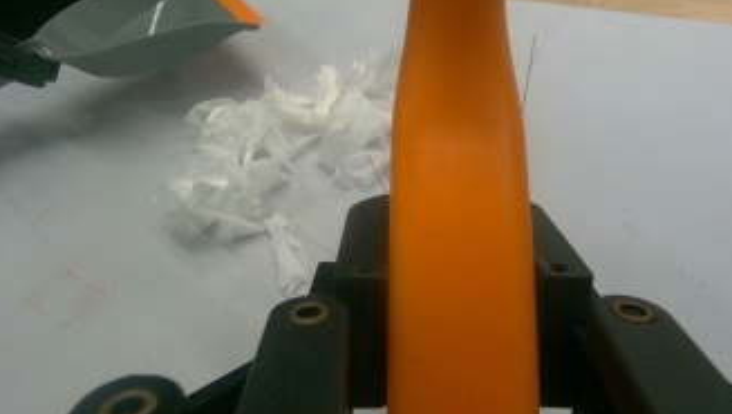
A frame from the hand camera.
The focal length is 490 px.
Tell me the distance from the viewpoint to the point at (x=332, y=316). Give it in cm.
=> roughly 7.2 centimeters
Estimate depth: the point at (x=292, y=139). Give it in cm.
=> roughly 32.3 centimeters
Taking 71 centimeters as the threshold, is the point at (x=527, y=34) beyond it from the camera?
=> no
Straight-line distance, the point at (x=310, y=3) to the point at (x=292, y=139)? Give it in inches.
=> roughly 10.4 inches
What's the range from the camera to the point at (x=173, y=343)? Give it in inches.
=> roughly 9.0 inches
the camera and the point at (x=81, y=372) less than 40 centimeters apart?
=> yes
